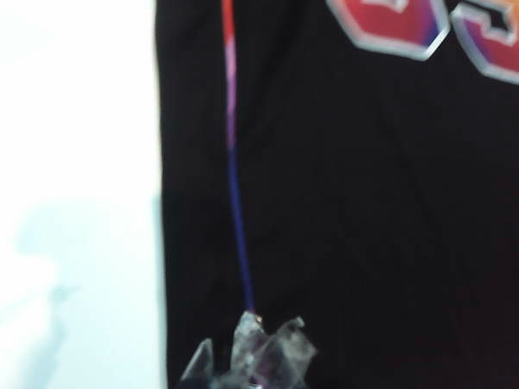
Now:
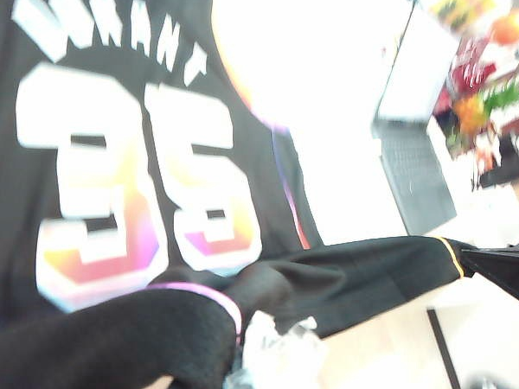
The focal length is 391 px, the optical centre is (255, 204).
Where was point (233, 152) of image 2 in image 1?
out of view
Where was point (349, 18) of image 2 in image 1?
out of view
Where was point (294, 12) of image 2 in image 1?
out of view
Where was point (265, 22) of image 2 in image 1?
out of view
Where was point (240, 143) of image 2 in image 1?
out of view
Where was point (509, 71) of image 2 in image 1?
out of view
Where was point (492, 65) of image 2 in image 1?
out of view
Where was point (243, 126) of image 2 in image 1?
out of view
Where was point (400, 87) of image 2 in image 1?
out of view
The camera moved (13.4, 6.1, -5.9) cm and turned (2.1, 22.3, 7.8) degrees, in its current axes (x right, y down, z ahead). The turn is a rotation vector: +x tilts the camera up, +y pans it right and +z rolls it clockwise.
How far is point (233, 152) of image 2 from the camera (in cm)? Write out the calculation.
Match in image 1: out of view, so can't triangulate
Estimated depth ≈ 43.8 cm
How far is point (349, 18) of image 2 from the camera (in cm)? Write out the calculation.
Match in image 1: out of view, so can't triangulate
Estimated depth ≈ 79.5 cm
